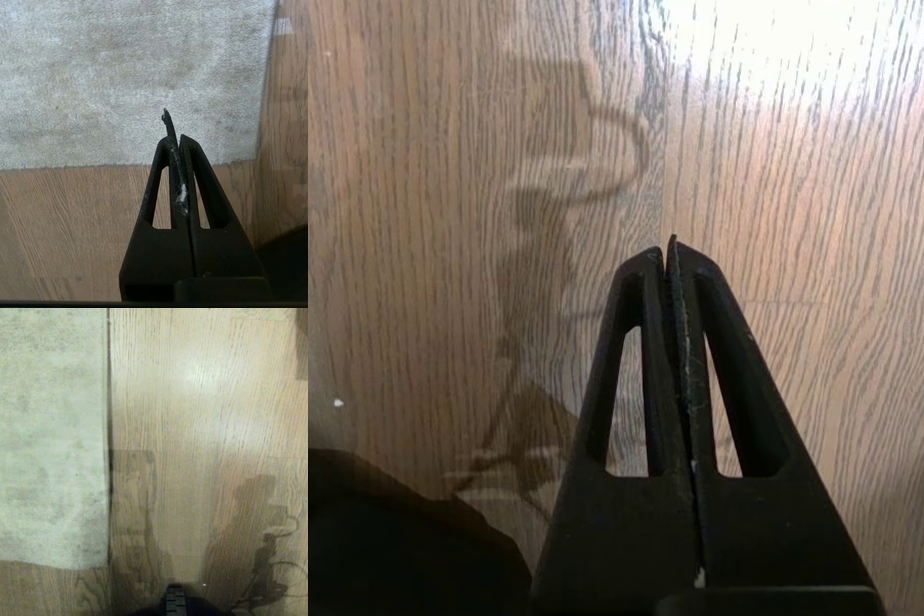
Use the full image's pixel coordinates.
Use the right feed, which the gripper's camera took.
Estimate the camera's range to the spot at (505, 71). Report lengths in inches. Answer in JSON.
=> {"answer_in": 16.2}
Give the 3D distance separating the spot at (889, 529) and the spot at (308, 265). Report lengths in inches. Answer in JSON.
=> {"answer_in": 20.3}
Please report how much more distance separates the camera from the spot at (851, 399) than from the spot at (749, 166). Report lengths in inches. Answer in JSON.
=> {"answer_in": 3.0}
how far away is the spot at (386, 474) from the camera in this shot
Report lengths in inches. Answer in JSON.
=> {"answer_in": 21.5}
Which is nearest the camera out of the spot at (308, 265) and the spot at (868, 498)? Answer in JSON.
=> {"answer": "spot at (308, 265)"}
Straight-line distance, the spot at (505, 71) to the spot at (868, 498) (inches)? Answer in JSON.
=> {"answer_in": 17.4}
